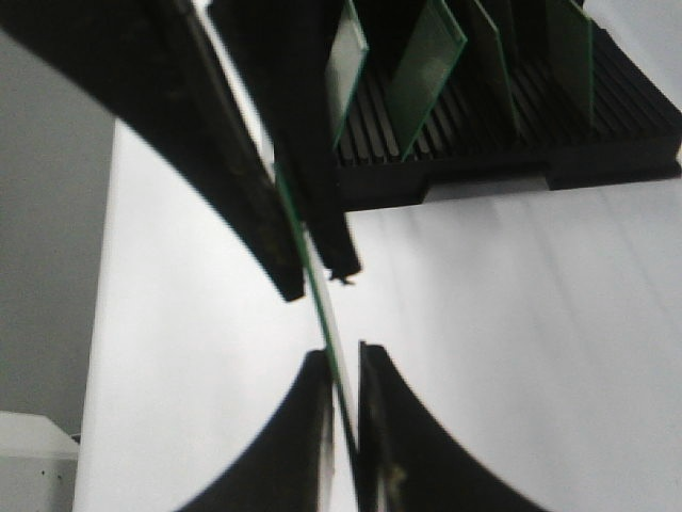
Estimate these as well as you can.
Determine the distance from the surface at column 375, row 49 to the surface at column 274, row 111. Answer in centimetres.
~32 centimeters.
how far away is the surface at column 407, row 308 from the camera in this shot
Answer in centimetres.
~30 centimeters.
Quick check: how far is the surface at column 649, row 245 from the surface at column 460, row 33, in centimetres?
~18 centimeters.
